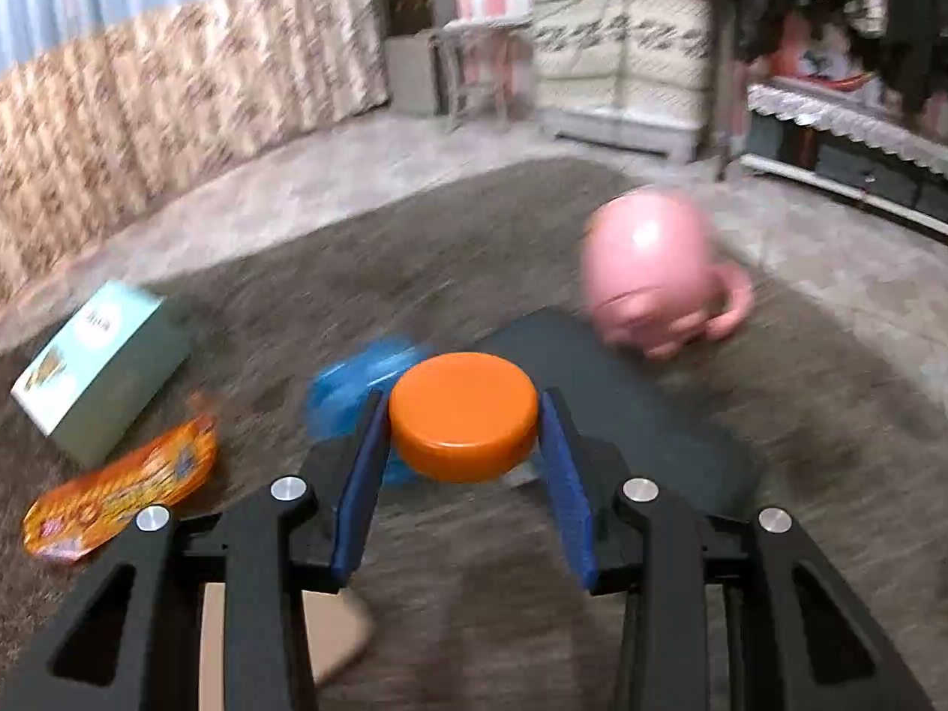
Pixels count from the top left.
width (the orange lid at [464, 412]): 0.036 m
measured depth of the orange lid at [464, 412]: 0.111 m
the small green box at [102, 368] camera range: 0.200 m
